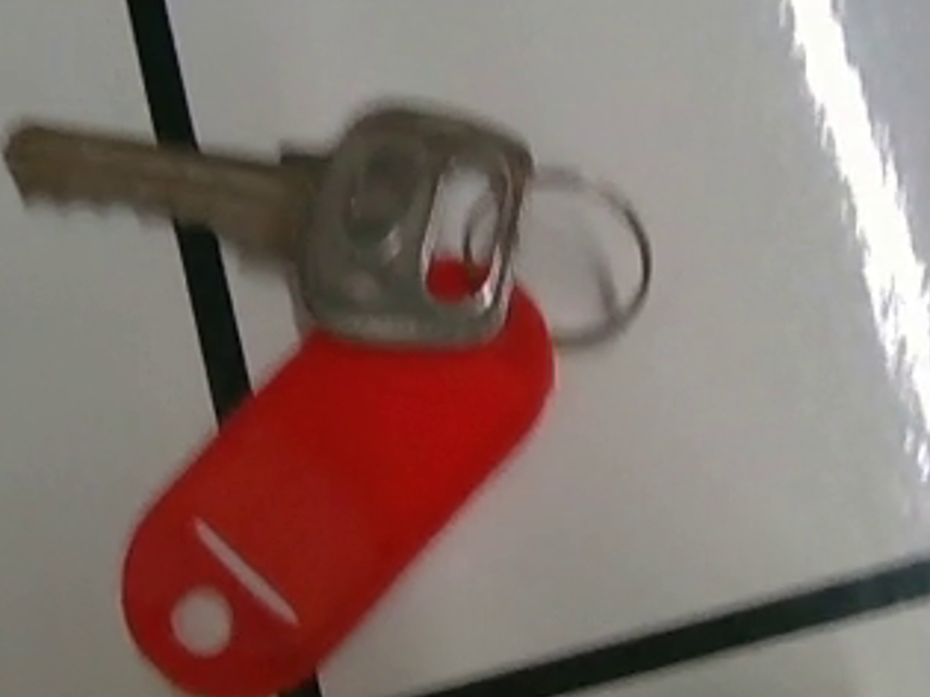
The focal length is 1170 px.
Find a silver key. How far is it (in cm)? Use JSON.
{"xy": [349, 214], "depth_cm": 11.3}
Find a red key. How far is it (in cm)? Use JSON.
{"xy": [349, 459], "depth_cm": 10.9}
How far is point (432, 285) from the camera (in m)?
0.11
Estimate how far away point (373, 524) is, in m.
0.11
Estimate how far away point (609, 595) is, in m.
0.11
